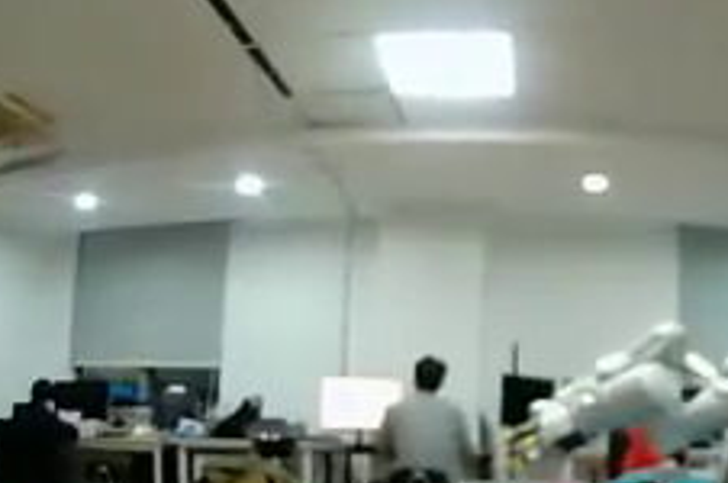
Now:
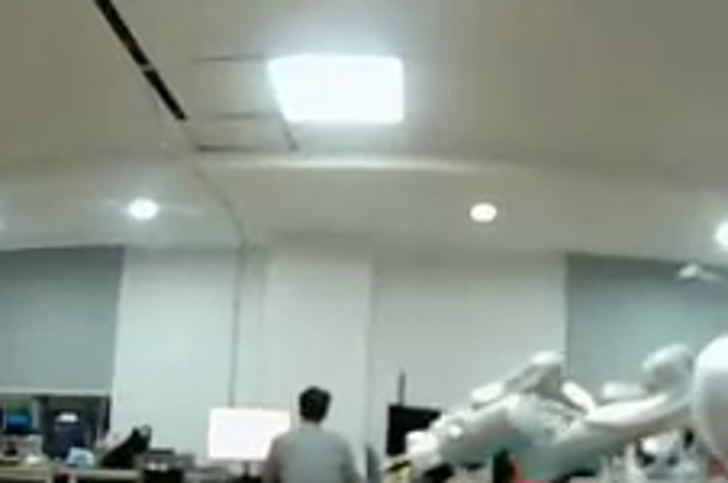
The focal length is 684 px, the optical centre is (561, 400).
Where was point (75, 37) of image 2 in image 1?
[177, 19]
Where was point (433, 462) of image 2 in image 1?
[563, 430]
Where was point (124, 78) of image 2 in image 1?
[227, 58]
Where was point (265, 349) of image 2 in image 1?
[378, 320]
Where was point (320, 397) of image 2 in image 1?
[435, 367]
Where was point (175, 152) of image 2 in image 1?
[283, 129]
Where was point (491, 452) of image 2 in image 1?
[616, 422]
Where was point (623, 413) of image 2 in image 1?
out of view
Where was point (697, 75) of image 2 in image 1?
out of view
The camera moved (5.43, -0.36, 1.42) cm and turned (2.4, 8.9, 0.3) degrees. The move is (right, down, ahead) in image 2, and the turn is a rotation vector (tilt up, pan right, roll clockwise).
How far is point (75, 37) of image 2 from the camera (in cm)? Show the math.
Same point in image 1: (177, 19)
Lens distortion: too large to triangulate
Estimated depth ~ 195.0 cm
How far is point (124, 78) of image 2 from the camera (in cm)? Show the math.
Same point in image 1: (227, 58)
Lens distortion: too large to triangulate
Estimated depth ~ 237.8 cm
